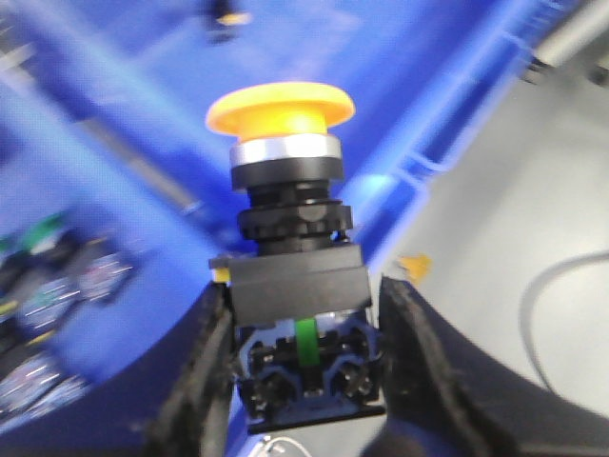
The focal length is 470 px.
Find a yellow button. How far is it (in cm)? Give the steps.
Position in the image: (278, 109)
Opposite edges: (207, 117), (352, 102)
Apparent size = √((352 - 207)² + (117 - 102)²) = 146 px
Real size ≈ 3.8 cm
Distance = focal length · real size / apparent size = 470 · 3.8 / 146 = 12.2 cm
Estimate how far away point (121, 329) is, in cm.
36.5
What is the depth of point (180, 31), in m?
0.496
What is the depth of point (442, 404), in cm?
6.8
